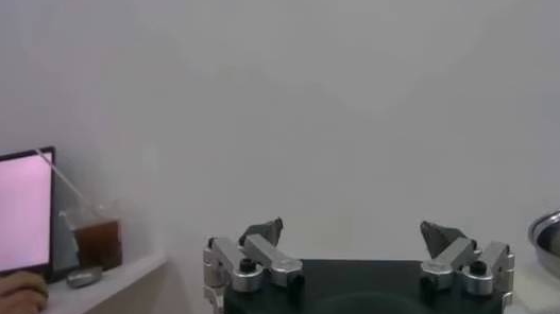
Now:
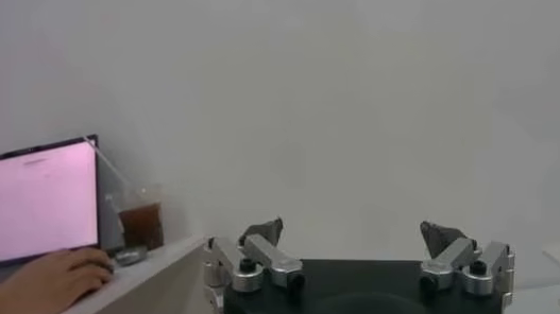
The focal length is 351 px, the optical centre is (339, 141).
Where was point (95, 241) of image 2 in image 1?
[46, 260]
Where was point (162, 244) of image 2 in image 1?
[119, 264]
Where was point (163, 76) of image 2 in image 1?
[127, 88]
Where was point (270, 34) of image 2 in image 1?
[240, 49]
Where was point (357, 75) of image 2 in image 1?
[327, 93]
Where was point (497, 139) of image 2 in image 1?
[463, 159]
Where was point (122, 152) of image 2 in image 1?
[81, 165]
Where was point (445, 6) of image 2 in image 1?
[414, 28]
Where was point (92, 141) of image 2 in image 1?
[48, 154]
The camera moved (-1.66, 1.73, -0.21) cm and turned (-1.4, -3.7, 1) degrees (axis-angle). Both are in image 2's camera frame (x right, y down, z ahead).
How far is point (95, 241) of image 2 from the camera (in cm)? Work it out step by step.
Match in image 1: (46, 260)
Lens distortion: small
Without the rotation = (46, 260) rotated by (1.4, 3.7, -1) degrees = (86, 250)
Disparity in x = 86 - 95 = -9 px, too small to triangulate
Estimated depth ~ 68.0 cm
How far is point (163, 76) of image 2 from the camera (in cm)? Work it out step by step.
Match in image 1: (127, 88)
Lens distortion: small
Without the rotation = (127, 88) rotated by (1.4, 3.7, -1) degrees = (155, 85)
Disparity in y = 85 - 76 = 9 px, too small to triangulate
Estimated depth ~ 70.7 cm
